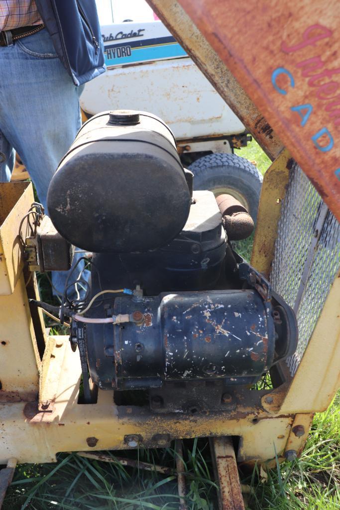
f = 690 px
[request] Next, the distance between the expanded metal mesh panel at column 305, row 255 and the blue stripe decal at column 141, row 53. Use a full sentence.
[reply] A straight line from the expanded metal mesh panel at column 305, row 255 to the blue stripe decal at column 141, row 53 would be 0.92 meters long.
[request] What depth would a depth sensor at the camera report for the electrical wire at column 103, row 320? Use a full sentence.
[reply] The electrical wire at column 103, row 320 has a depth from the camera of 1.09 meters.
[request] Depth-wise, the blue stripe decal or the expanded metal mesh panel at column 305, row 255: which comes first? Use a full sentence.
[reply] Looking at the blue stripe decal and the expanded metal mesh panel at column 305, row 255, the camera sits closer to the expanded metal mesh panel.
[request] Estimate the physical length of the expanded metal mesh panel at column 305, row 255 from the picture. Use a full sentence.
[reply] Along its longest axis, the expanded metal mesh panel at column 305, row 255 measures 0.37 meters.
